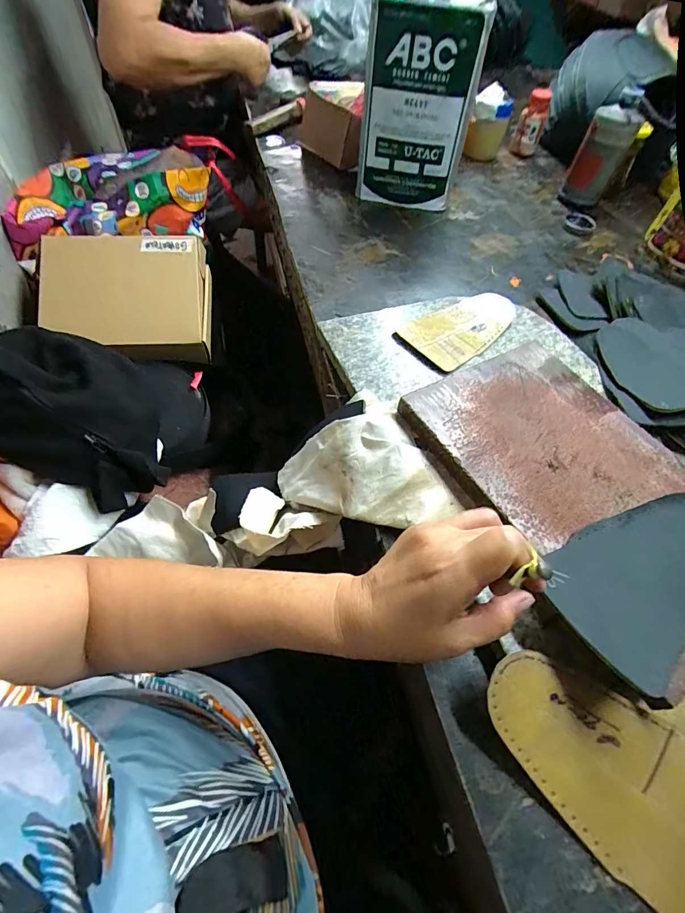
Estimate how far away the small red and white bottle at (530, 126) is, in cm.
81.9
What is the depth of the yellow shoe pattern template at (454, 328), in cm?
46.3
